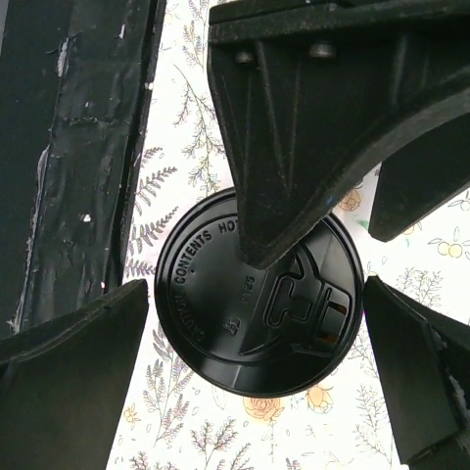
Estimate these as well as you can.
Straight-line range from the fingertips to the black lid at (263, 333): 0.7 inches.
